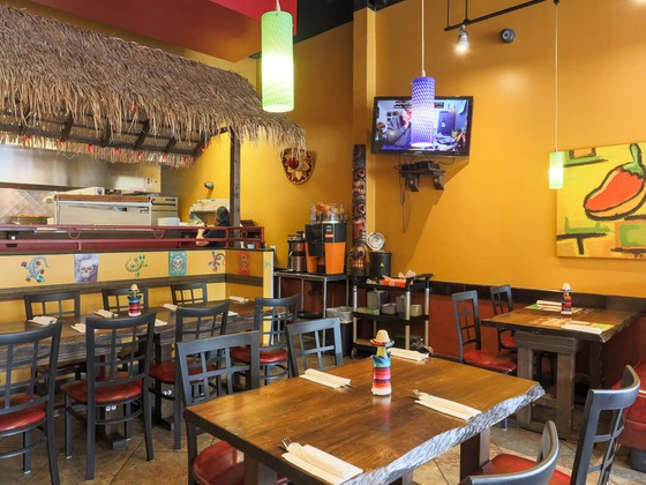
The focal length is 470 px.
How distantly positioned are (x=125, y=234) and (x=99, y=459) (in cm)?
294

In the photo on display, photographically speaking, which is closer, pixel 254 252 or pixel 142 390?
pixel 142 390

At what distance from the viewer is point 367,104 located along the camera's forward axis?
6.42 meters

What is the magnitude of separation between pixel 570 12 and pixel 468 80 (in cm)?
116

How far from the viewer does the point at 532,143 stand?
531 centimetres

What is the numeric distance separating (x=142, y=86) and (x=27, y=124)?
1369 millimetres

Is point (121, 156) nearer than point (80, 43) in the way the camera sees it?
No

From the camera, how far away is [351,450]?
162 centimetres

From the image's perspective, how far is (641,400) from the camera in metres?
3.33

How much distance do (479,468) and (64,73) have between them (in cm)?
493

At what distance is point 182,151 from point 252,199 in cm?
191

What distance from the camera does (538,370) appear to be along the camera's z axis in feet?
16.1

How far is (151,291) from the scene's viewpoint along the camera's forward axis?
5325 millimetres

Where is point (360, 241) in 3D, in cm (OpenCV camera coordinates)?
(49, -1, 639)

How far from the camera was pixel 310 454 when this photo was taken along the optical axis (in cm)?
154

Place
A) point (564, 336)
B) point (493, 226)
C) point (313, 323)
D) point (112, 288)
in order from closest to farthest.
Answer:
point (313, 323) → point (564, 336) → point (112, 288) → point (493, 226)

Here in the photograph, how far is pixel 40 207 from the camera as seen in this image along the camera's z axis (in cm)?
737

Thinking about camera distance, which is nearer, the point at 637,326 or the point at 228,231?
the point at 637,326

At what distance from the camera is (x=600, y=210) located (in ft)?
15.9

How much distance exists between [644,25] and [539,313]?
9.36 ft

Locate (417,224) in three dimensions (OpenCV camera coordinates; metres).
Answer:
(1.19, -0.23, 6.18)

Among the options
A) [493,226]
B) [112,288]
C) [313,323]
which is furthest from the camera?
[493,226]

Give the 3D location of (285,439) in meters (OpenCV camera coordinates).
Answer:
(-0.13, 0.69, 1.66)
